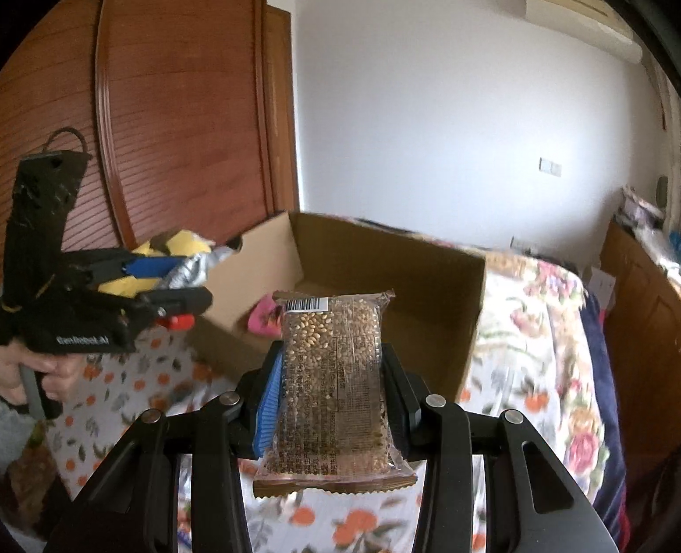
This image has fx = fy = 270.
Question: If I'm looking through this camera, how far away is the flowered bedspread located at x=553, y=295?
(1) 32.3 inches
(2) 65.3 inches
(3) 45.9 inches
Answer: (1) 32.3 inches

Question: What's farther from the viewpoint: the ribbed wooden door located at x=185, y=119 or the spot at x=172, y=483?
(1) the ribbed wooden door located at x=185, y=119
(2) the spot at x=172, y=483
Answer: (1) the ribbed wooden door located at x=185, y=119

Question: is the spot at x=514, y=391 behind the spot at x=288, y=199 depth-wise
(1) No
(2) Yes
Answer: (1) No

